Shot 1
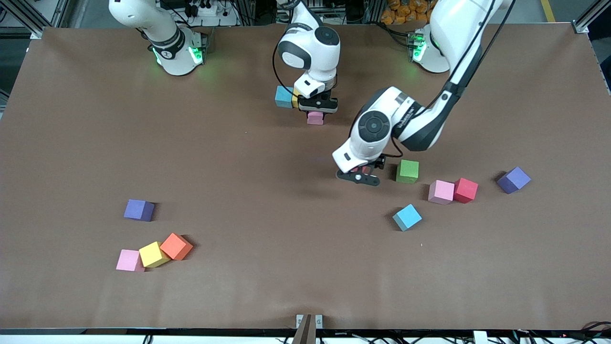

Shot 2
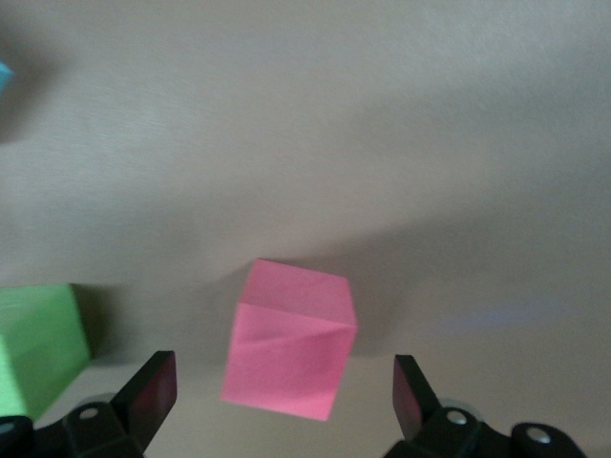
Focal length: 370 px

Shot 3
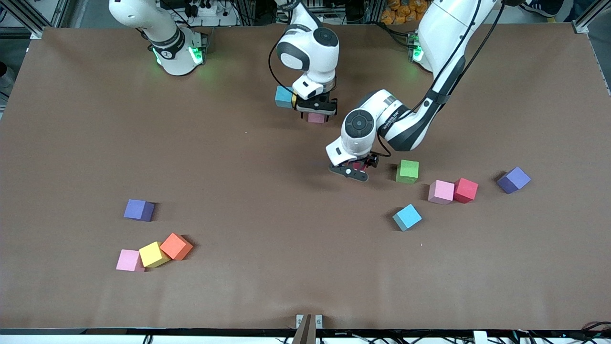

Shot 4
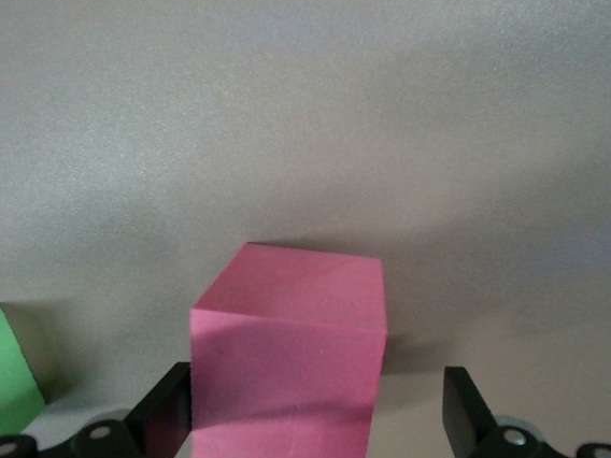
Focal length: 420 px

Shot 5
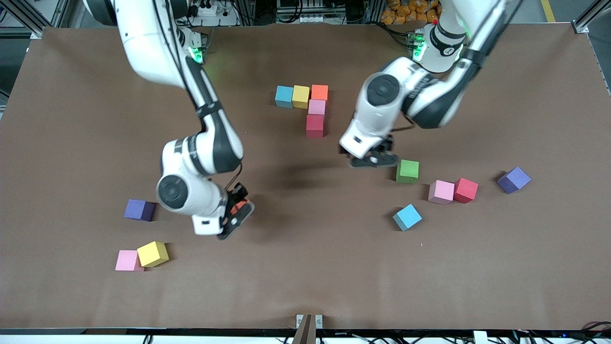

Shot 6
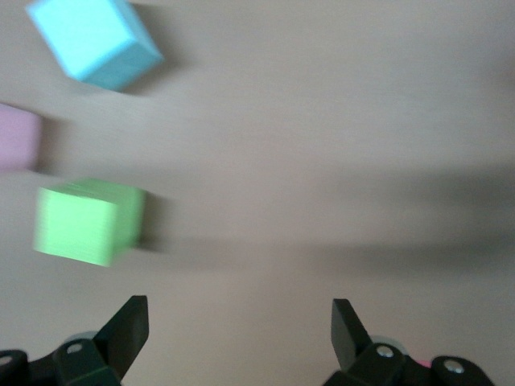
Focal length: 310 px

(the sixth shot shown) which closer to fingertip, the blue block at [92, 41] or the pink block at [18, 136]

the blue block

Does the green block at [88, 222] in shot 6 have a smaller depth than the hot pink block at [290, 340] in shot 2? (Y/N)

N

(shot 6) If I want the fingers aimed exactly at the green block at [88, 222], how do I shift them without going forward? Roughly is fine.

left: 138 millimeters / up: 31 millimeters

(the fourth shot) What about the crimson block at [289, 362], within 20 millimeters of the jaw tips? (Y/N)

N

